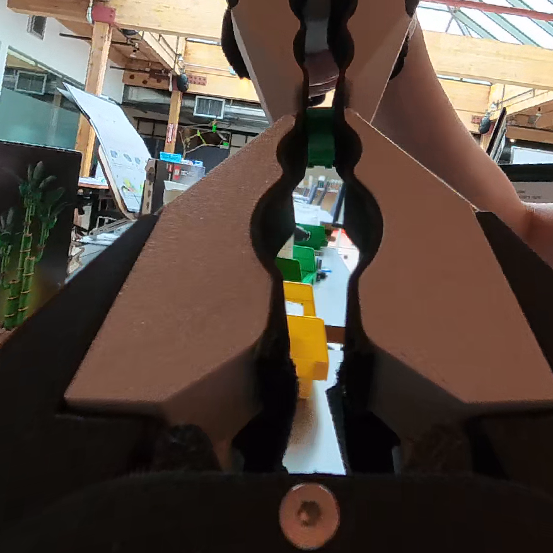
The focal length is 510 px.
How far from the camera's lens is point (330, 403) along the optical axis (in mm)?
637

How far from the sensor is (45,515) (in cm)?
6.0

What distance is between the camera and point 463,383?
0.226 feet

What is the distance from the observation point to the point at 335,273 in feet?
4.870

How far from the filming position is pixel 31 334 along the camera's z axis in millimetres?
81

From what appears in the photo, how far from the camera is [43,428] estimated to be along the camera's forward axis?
7.0 cm

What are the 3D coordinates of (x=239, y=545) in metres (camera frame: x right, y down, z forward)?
(-0.003, 0.024, 0.056)

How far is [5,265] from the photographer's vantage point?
53.4 cm

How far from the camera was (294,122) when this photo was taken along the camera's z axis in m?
0.120

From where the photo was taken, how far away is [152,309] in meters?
0.082
